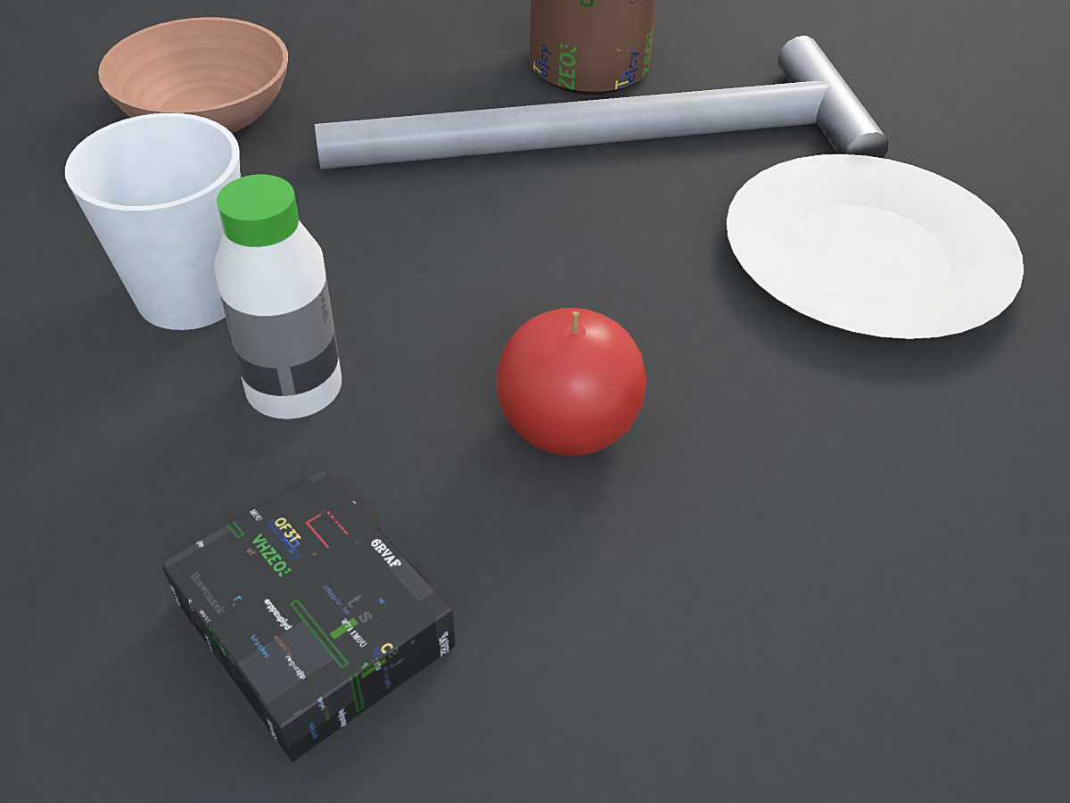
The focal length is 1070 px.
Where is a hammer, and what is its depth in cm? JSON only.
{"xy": [619, 120], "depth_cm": 61.7}
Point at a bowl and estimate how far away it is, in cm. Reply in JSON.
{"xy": [197, 70], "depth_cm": 66.0}
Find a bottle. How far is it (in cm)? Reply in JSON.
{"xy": [275, 300], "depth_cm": 42.9}
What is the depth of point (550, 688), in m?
0.393
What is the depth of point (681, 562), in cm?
43.3
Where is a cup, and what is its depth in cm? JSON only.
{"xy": [163, 235], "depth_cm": 46.6}
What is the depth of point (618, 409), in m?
0.437
